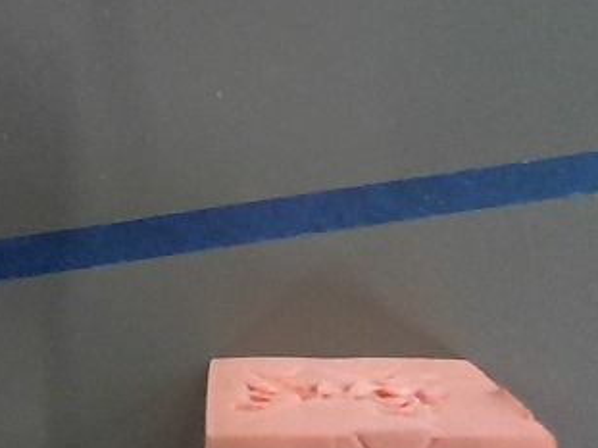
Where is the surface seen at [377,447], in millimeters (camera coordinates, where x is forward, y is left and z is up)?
(155, -13, -38)

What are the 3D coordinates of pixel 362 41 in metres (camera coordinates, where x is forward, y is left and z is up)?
(0.208, -0.015, 0.043)

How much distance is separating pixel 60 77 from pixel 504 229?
11.0cm

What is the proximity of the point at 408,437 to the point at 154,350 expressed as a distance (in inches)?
2.97

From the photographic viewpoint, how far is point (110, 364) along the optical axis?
208 mm

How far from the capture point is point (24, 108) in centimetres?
20.2

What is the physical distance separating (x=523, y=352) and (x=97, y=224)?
0.106 m

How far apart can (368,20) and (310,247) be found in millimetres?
55

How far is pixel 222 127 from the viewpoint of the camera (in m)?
0.207

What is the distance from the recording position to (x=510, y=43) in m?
0.211

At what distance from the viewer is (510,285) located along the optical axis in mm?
216

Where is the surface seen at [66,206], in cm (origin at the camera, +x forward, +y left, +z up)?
(20.5, 5.4, 0.4)

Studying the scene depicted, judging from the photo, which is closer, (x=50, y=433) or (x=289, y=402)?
(x=289, y=402)

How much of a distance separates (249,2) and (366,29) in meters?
0.028

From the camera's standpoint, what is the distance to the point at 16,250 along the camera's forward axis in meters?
0.205

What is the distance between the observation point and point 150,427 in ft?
0.690

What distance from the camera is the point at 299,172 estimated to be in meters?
0.209

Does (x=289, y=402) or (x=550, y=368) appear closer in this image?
(x=289, y=402)

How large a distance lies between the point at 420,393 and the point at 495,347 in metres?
0.039

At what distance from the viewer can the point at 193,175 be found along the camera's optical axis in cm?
20.7

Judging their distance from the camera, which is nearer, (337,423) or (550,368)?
(337,423)
